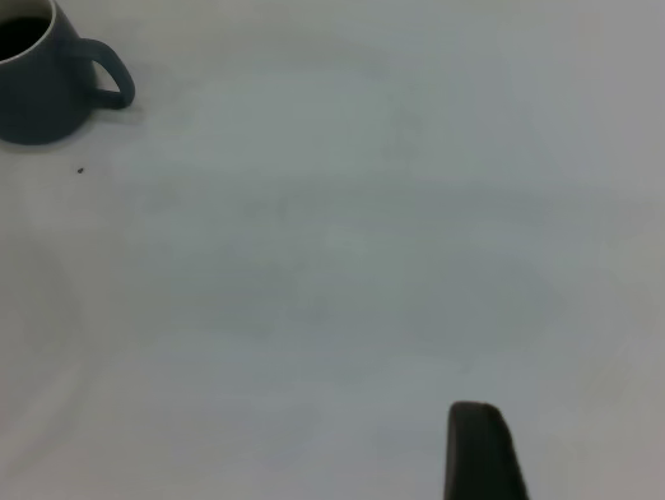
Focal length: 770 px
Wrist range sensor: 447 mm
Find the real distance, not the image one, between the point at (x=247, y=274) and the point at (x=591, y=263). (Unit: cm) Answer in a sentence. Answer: The point at (x=247, y=274) and the point at (x=591, y=263) are 23.3cm apart.
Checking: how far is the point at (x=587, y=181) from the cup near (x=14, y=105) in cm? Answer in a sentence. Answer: Going straight from the point at (x=587, y=181) to the cup near (x=14, y=105) covers 40.9cm.
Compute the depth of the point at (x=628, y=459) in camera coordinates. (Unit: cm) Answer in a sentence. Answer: In camera coordinates, the point at (x=628, y=459) has a depth of 46.4cm.
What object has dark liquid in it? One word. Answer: Mug
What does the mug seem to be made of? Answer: It looks like it is made of ceramic.
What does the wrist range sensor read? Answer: 447 mm
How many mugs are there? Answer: There is one mug.
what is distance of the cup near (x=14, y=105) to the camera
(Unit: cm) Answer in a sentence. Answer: The cup near (x=14, y=105) is at a depth of 54.2cm.
